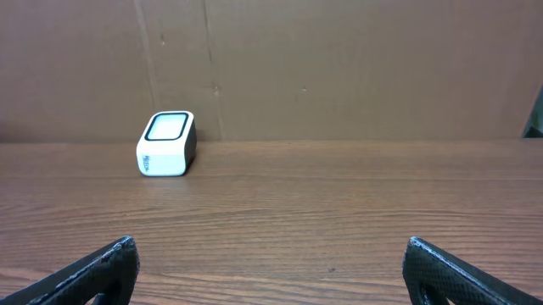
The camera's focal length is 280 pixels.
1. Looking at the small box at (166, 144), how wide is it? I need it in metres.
0.108 metres
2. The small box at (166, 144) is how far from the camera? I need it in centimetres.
49.8 centimetres
